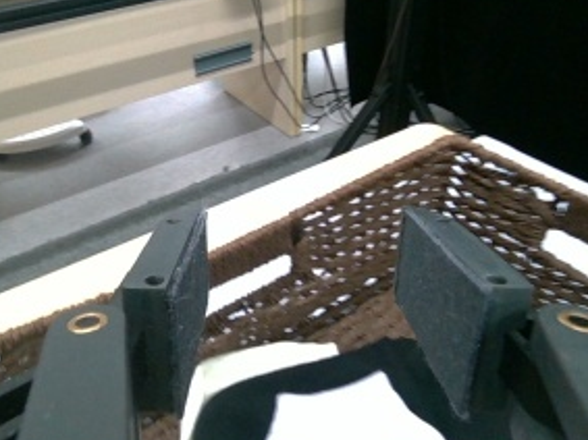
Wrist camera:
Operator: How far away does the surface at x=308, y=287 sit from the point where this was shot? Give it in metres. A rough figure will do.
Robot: 0.32 metres.
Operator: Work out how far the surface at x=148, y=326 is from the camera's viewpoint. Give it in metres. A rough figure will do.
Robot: 0.07 metres.
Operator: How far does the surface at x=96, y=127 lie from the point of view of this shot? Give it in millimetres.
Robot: 1944 millimetres.
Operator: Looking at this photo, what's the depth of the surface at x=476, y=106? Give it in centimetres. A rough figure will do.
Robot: 152 centimetres.
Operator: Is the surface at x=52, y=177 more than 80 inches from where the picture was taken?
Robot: No.
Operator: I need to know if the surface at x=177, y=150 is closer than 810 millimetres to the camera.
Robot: No.
